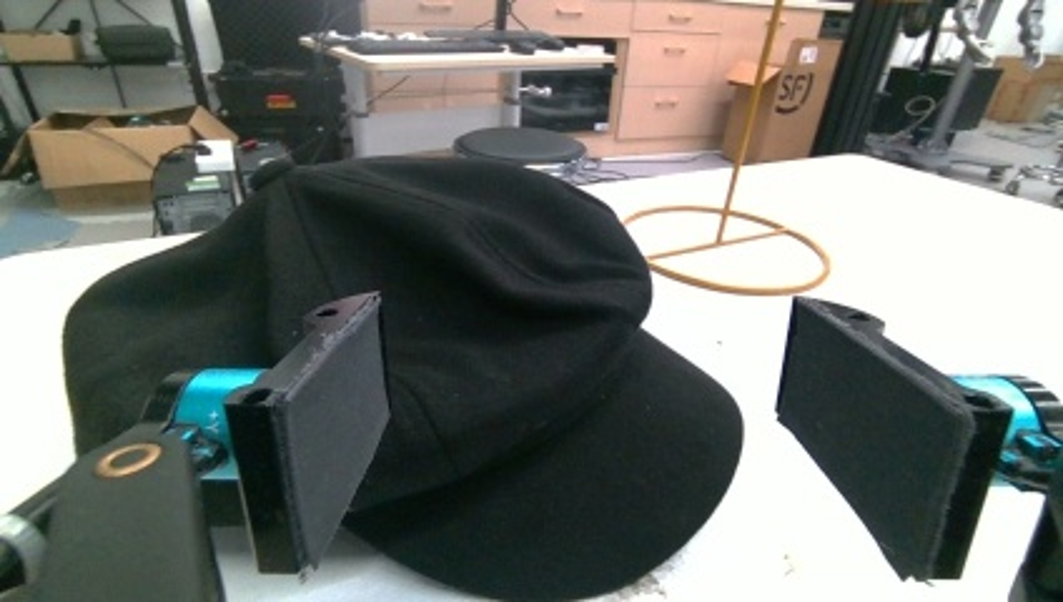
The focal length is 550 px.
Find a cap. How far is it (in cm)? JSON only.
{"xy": [477, 339], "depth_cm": 20.4}
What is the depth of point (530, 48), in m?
1.61
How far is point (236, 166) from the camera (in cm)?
146.6
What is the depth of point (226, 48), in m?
2.50
